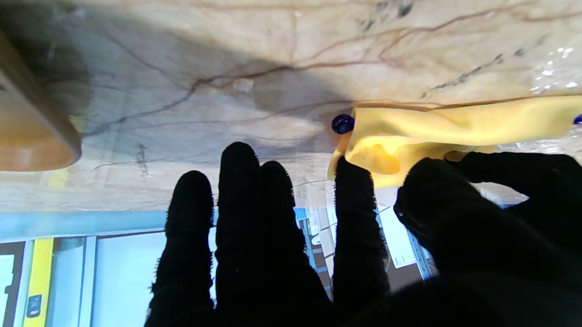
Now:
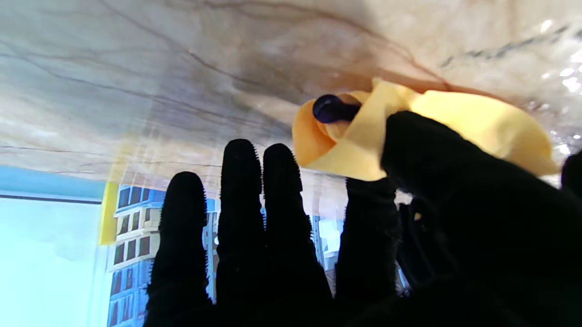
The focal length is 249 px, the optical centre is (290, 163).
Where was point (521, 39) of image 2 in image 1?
[470, 70]
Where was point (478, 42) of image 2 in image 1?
[436, 81]
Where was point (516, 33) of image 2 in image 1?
[462, 69]
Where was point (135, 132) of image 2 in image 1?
hidden
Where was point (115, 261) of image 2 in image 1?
hidden
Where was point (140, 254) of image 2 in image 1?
hidden
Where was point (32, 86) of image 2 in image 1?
[182, 170]
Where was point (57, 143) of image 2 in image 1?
hidden
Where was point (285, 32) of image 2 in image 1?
[304, 115]
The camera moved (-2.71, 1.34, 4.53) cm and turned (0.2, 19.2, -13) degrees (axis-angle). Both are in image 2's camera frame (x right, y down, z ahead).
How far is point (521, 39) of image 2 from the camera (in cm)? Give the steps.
In image 1: (470, 70)
Lens distortion: small
Corrected for the turn = (470, 70) rotated by (-0.2, -19.2, 13) degrees = (378, 113)
Parallax in x = 378 - 521 = -143 px
Pixels from centre = 378 - 290 = 88 px
Depth = (focal length * move right - pixels from centre * move ahead) / parallax = (249 * (-2.71) - 88 * 4.53) / (-143) = (-674.79 - 398.64) / (-143) = -1073.43 / (-143) = 7.5 cm
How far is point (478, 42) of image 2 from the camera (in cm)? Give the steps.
In image 1: (436, 81)
Lens distortion: small
Corrected for the turn = (436, 81) rotated by (-0.2, -19.2, 13) degrees = (352, 114)
Parallax in x = 352 - 478 = -126 px
Pixels from centre = 352 - 290 = 62 px
Depth = (focal length * move right - pixels from centre * move ahead) / parallax = (249 * (-2.71) - 62 * 4.53) / (-126) = (-674.79 - 280.86) / (-126) = -955.65 / (-126) = 7.6 cm
